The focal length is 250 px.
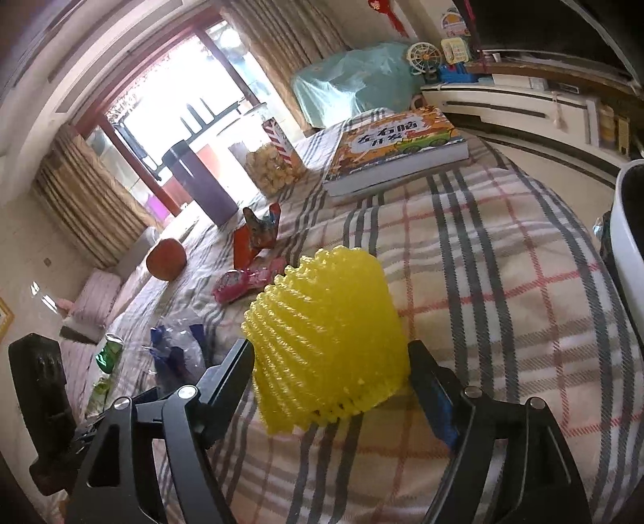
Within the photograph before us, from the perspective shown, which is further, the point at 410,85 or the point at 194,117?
the point at 194,117

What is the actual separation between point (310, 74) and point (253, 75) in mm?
689

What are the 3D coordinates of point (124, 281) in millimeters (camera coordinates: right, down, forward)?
(-1994, 49, 1824)

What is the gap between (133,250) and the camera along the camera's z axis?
191.5cm

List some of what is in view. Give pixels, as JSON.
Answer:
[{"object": "green can", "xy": [108, 350]}, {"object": "yellow foam fruit net", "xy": [326, 338]}]

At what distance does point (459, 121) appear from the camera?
47.77 inches

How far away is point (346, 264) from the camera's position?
0.118 meters

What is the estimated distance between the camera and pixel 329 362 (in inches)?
3.77

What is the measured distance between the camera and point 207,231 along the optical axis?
0.498 metres

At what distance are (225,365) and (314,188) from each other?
295 millimetres

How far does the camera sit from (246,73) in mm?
1769

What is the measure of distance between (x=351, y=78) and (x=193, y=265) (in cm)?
174.3

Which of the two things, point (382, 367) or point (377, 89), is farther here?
point (377, 89)

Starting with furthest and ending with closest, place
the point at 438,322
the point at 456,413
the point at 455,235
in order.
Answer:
the point at 455,235 > the point at 438,322 > the point at 456,413

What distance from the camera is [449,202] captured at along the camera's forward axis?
0.540ft

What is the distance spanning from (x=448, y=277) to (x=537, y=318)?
0.188 feet

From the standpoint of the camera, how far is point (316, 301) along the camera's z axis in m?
0.111

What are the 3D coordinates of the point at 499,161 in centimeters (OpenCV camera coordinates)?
(16.5, -11.0, 17.8)
